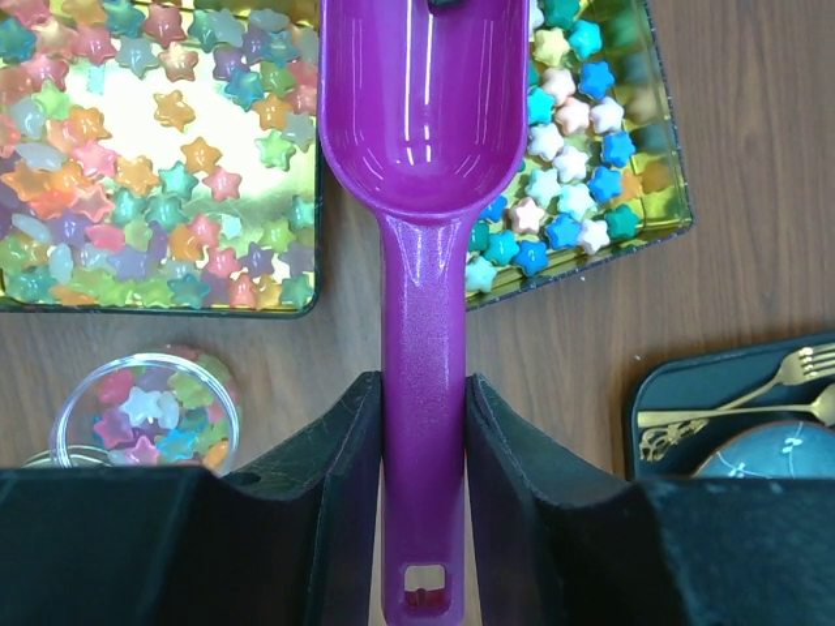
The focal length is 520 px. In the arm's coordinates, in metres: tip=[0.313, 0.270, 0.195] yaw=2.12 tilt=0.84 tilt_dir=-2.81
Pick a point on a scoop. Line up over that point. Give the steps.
Scoop: at (424, 124)
Where the gripper would land: (423, 382)
Gap right in the image ≈ 0.003 m
Gap up in the image ≈ 0.078 m
Image right, in the arm's axes = (cos(yaw), sin(yaw)) = (cos(2.12), sin(2.12)) = (-0.522, 0.853)
Image up, in the arm's axes = (-sin(yaw), cos(yaw)) = (-0.853, -0.522)
Move = gap right × image right + gap up × image up = 0.003 × (-0.522, 0.853) + 0.078 × (-0.853, -0.522) = (-0.068, -0.038) m
Target = tip + move = (0.313, 0.270) + (-0.068, -0.038) = (0.245, 0.232) m
Distance to move = √((-0.068)² + (-0.038)²) = 0.078 m
Lined up before moving (within 0.02 m)? 0.078 ≥ 0.02, so no
